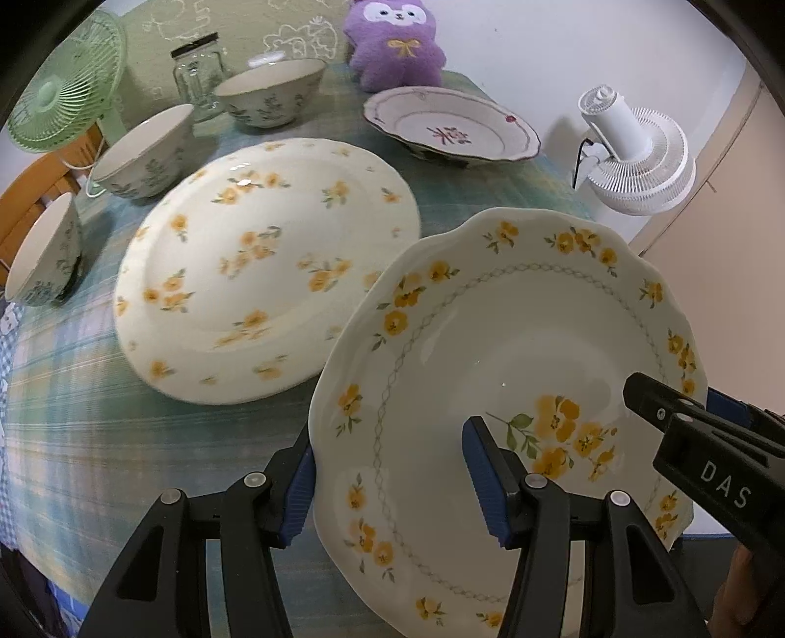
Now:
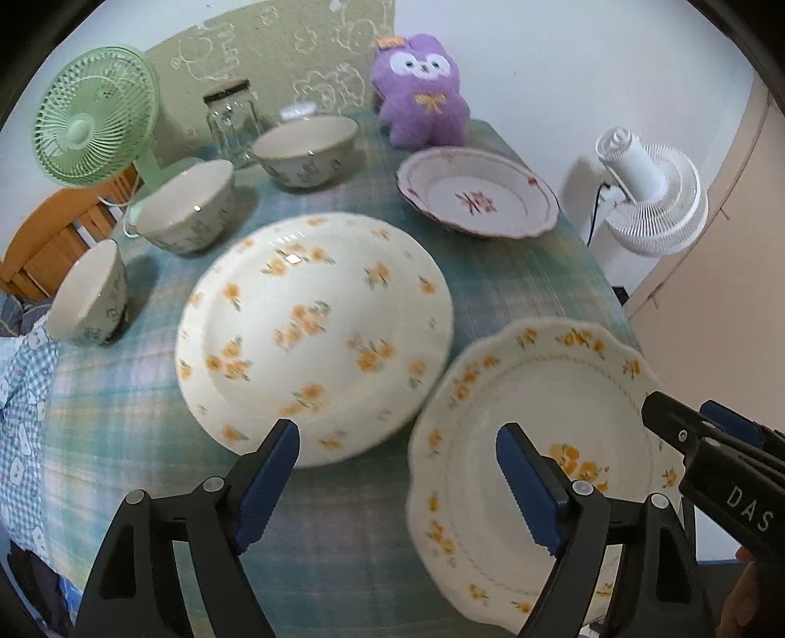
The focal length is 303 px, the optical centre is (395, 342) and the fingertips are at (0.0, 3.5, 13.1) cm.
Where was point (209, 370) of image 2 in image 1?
[146, 303]
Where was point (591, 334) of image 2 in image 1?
[599, 238]
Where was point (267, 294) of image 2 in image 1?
[216, 223]
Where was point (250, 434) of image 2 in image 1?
[181, 367]
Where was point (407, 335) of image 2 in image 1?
[366, 247]
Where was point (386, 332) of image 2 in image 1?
[342, 248]
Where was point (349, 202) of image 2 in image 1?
[312, 135]
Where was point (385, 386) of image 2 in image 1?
[336, 303]
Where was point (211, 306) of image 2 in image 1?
[155, 238]
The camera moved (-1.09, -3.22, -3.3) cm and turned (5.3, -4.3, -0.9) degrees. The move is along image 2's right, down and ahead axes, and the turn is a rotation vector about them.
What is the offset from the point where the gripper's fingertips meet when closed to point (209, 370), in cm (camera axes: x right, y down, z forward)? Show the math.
Match in image 1: (146, 303)
Lens distortion: too large to triangulate
Depth ≈ 18.1 cm
Right of the camera ≈ -12.9 cm
Down from the camera ≈ 1.9 cm
From the fingertips = (right, down, depth) - fingertips = (-12.9, 1.9, 18.1) - (0.0, 3.5, 13.1) = (-12.9, -1.6, 5.0) cm
Between the fingers? no
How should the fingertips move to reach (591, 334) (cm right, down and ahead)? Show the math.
Match in image 1: (599, 238)
Lens distortion: too large to triangulate
Depth ≈ 18.8 cm
Right of the camera ≈ 14.4 cm
Down from the camera ≈ -0.5 cm
From the fingertips = (right, down, depth) - fingertips = (14.4, -0.5, 18.8) - (0.0, 3.5, 13.1) = (14.4, -4.0, 5.7) cm
Between the fingers? no
